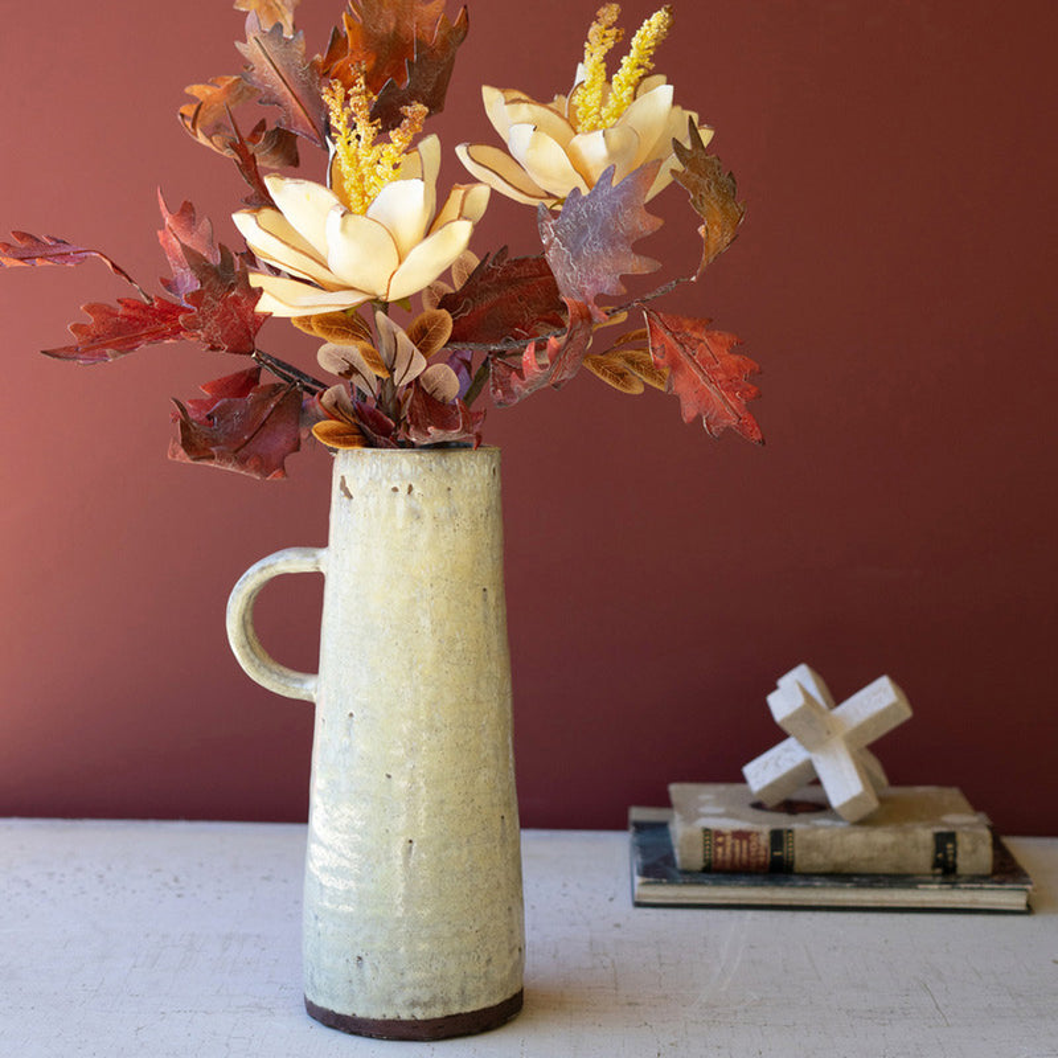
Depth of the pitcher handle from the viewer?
about 1.3 metres
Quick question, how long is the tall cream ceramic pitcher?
about 0.3 metres
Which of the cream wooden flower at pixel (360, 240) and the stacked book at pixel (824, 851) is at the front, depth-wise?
the cream wooden flower
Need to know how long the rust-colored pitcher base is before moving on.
about 0.1 metres
